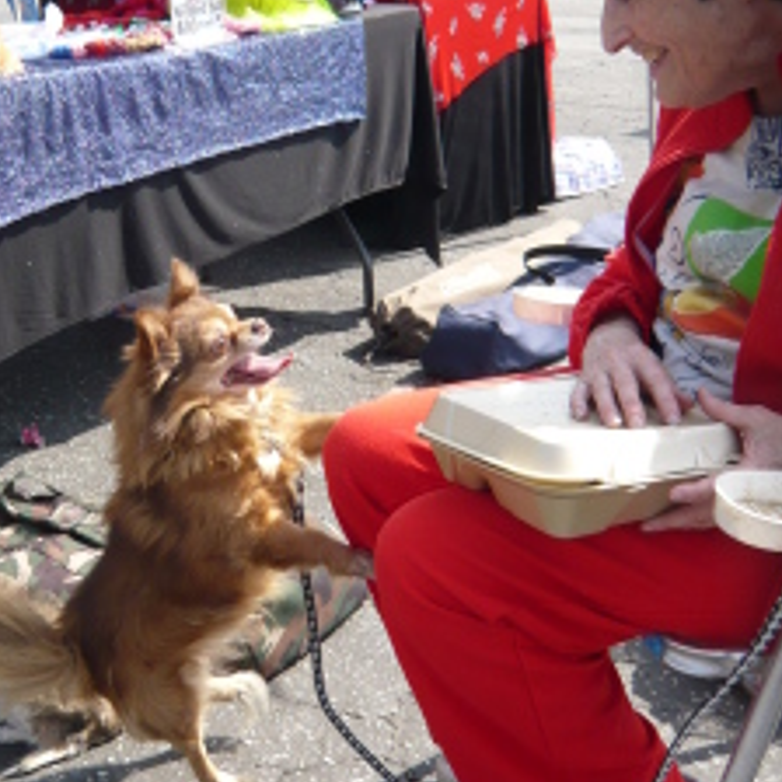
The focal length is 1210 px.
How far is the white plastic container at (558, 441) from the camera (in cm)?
143.7
